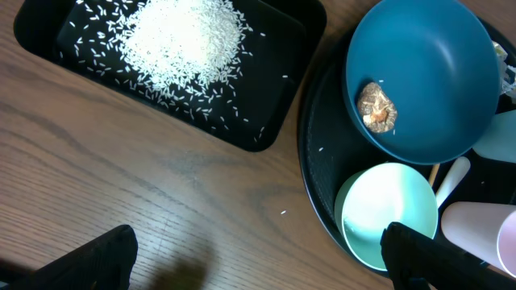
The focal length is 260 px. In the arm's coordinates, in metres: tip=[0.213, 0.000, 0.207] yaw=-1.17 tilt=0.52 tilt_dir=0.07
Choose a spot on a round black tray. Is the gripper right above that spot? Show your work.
Round black tray: pixel (310, 161)
Going straight down, the gripper lands at: (225, 179)
Gap right in the image ≈ 0.104 m
Gap up in the image ≈ 0.021 m
Image right, in the arm's axes = (cos(yaw), sin(yaw)) = (cos(-1.17), sin(-1.17)) = (0.390, -0.921)
Image up, in the arm's axes = (-sin(yaw), cos(yaw)) = (0.921, 0.390)
Move = gap right × image right + gap up × image up = 0.104 × (0.390, -0.921) + 0.021 × (0.921, 0.390) = (0.060, -0.088) m
Target = tip + move = (0.213, 0.000) + (0.060, -0.088) = (0.273, -0.088) m
Distance to move = √(0.060² + (-0.088)²) = 0.107 m
Lined up (within 0.02 m)? 0.107 ≥ 0.02, so no
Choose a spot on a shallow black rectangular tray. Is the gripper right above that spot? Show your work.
Shallow black rectangular tray: pixel (274, 128)
Going straight down, the gripper lands at: (225, 179)
Gap right in the image ≈ 0.056 m
Gap up in the image ≈ 0.060 m
Image right, in the arm's axes = (cos(yaw), sin(yaw)) = (cos(-1.17), sin(-1.17)) = (0.390, -0.921)
Image up, in the arm's axes = (-sin(yaw), cos(yaw)) = (0.921, 0.390)
Move = gap right × image right + gap up × image up = 0.056 × (0.390, -0.921) + 0.060 × (0.921, 0.390) = (0.077, -0.028) m
Target = tip + move = (0.213, 0.000) + (0.077, -0.028) = (0.290, -0.028) m
Distance to move = √(0.077² + (-0.028)²) = 0.082 m
Lined up (within 0.02 m)? 0.082 ≥ 0.02, so no
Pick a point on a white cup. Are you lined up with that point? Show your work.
White cup: pixel (484, 234)
Going straight down, the gripper lands at: (225, 179)
Gap right in the image ≈ 0.279 m
Gap up in the image ≈ -0.055 m
Image right, in the arm's axes = (cos(yaw), sin(yaw)) = (cos(-1.17), sin(-1.17)) = (0.390, -0.921)
Image up, in the arm's axes = (-sin(yaw), cos(yaw)) = (0.921, 0.390)
Move = gap right × image right + gap up × image up = 0.279 × (0.390, -0.921) + (-0.055) × (0.921, 0.390) = (0.058, -0.278) m
Target = tip + move = (0.213, 0.000) + (0.058, -0.278) = (0.271, -0.278) m
Distance to move = √(0.058² + (-0.278)²) = 0.284 m
Lined up (within 0.02 m)? 0.284 ≥ 0.02, so no
